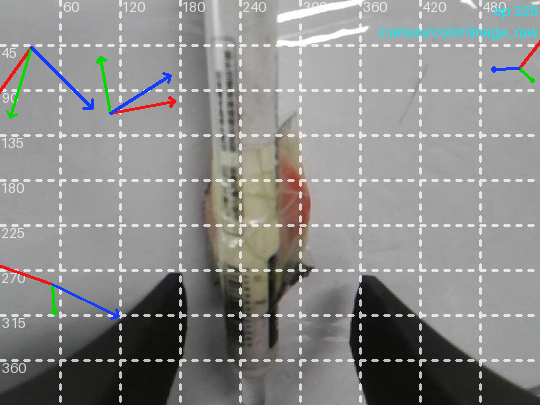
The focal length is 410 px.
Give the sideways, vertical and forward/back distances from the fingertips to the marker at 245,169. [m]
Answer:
left by 0.005 / up by 0.044 / back by 0.012
